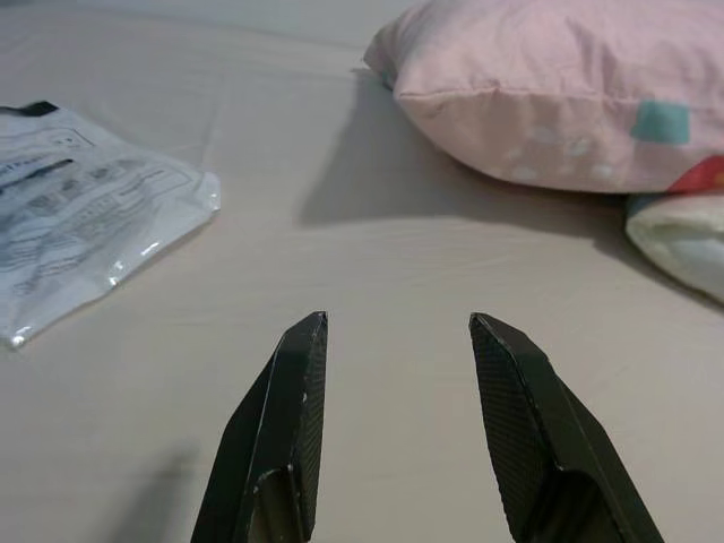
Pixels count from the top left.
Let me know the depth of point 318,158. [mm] 418
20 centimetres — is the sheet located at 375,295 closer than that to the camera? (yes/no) No.
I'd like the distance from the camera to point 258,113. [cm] 50
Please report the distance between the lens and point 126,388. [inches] 9
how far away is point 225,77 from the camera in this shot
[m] 0.59
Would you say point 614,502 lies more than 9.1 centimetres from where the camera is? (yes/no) No.
